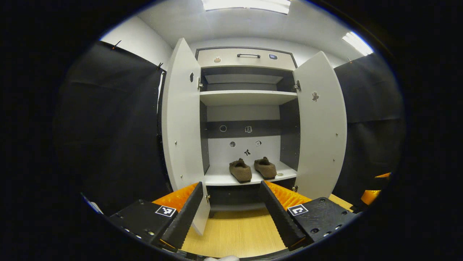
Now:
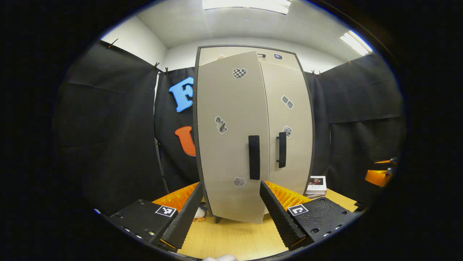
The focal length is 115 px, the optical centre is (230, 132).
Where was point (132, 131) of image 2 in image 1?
[136, 127]
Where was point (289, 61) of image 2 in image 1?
[285, 61]
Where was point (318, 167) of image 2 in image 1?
hidden
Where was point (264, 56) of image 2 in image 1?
[258, 56]
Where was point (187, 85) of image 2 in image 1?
hidden
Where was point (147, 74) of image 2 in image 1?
[151, 74]
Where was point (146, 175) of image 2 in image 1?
[147, 170]
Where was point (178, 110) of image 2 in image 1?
hidden
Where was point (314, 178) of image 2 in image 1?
hidden
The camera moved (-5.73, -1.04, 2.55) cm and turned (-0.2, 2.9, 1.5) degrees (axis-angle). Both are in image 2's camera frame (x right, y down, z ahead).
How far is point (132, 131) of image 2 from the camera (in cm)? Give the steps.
In image 1: (136, 127)
Lens distortion: too large to triangulate
Depth ~ 63.2 cm
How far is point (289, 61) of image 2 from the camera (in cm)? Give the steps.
In image 1: (285, 61)
Lens distortion: too large to triangulate
Depth ~ 44.4 cm
